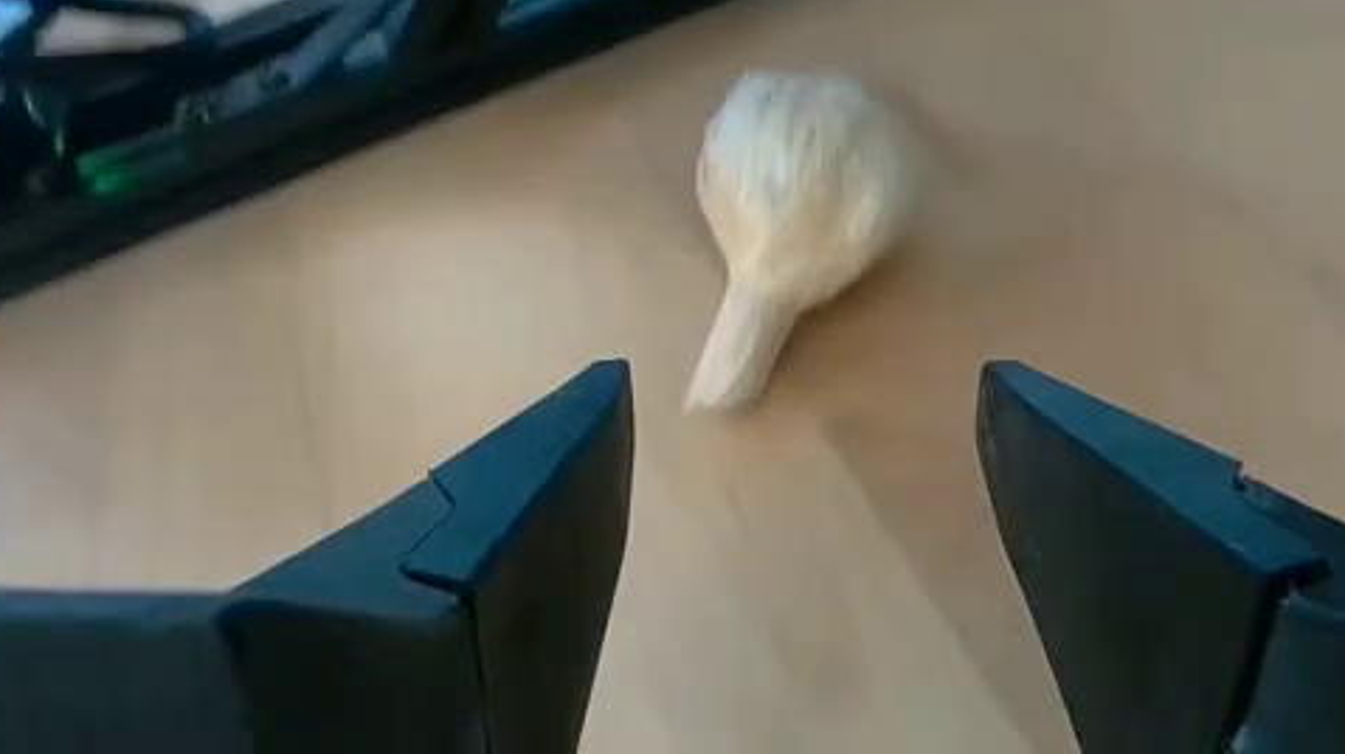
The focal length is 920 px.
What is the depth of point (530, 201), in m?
0.240
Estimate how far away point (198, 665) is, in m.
0.036
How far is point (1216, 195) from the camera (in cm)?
19.9
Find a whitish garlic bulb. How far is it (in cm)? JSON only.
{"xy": [803, 187], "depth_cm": 17.3}
